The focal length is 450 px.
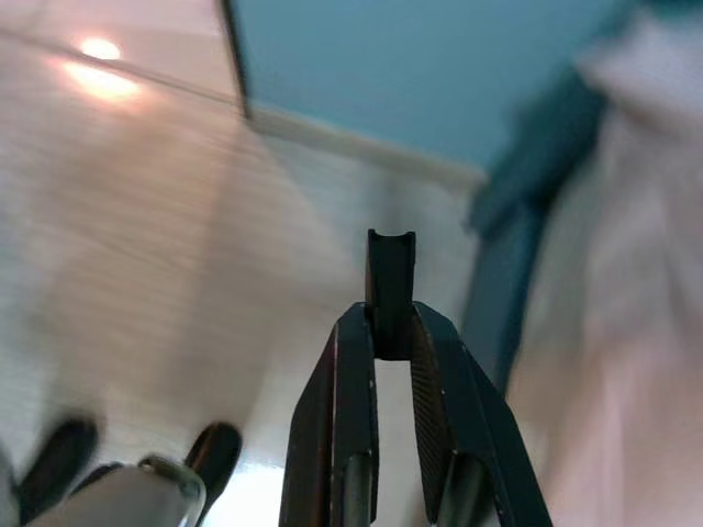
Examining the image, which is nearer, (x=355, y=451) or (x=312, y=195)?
(x=355, y=451)

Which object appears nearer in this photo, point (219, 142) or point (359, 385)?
point (359, 385)

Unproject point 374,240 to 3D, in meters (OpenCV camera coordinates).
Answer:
(0.006, -0.004, 0.111)

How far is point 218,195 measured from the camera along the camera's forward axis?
2.471ft

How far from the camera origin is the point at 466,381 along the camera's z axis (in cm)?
7.7

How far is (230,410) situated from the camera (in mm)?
656

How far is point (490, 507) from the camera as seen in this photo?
0.213 feet

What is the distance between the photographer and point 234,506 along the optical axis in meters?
0.622

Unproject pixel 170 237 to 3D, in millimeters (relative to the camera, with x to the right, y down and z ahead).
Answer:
(-293, -34, 720)

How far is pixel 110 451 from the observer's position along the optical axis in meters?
0.625

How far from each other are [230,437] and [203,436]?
3.7 centimetres

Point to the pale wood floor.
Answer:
(166,220)

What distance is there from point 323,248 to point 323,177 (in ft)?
0.436

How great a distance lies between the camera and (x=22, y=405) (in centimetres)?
62.7

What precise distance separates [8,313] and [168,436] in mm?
304

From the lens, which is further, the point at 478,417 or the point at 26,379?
the point at 26,379

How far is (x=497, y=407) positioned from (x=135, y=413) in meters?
0.690

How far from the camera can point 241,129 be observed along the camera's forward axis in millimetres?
798
